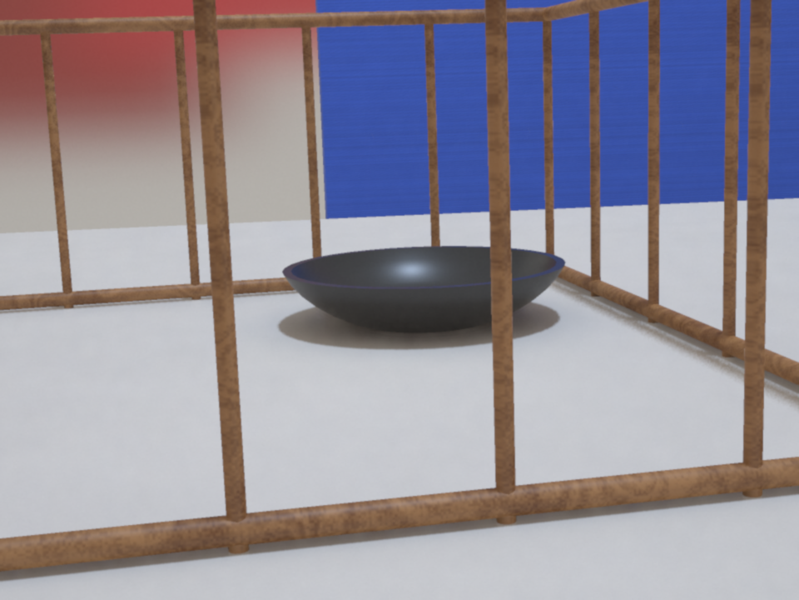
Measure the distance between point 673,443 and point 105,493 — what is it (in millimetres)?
120

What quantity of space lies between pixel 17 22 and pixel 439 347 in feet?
0.66

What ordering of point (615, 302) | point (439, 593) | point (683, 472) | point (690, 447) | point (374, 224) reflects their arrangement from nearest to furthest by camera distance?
point (439, 593) < point (683, 472) < point (690, 447) < point (615, 302) < point (374, 224)

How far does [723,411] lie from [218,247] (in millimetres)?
141

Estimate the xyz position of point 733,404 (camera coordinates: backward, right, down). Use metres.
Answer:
(-0.283, 0.081, 0.025)

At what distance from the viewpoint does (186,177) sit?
0.45 meters

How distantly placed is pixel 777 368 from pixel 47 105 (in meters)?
0.28

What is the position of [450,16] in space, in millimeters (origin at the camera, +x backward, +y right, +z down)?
(-457, 20, -111)

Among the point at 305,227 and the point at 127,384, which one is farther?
the point at 305,227

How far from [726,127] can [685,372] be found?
0.222ft

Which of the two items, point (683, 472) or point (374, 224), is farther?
point (374, 224)

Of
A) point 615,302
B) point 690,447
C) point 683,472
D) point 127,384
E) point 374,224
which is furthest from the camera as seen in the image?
point 374,224

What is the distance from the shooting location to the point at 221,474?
245 mm

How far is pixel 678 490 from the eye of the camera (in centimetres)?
21.5

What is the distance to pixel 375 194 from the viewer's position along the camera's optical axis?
1309 mm

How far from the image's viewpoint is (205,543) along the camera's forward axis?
7.86 inches

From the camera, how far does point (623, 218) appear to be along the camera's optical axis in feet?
2.22

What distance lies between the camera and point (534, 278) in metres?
0.36

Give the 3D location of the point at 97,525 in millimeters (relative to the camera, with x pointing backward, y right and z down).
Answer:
(-218, -56, 42)

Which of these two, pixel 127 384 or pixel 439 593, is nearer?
pixel 439 593

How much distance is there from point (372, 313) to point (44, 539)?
179 millimetres

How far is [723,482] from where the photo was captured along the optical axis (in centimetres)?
21.7

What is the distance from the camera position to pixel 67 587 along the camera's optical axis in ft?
0.62
